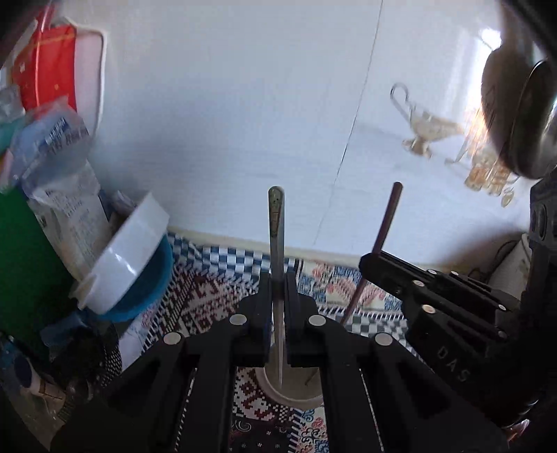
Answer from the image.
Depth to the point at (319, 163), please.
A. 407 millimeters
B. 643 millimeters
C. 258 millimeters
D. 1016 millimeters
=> C
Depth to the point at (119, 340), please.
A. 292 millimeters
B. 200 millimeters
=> B
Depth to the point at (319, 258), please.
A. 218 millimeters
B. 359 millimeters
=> B
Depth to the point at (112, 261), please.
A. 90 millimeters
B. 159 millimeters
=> B
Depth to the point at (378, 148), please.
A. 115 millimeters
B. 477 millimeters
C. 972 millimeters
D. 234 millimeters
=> D
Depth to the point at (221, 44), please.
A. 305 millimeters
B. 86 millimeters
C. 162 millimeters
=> C
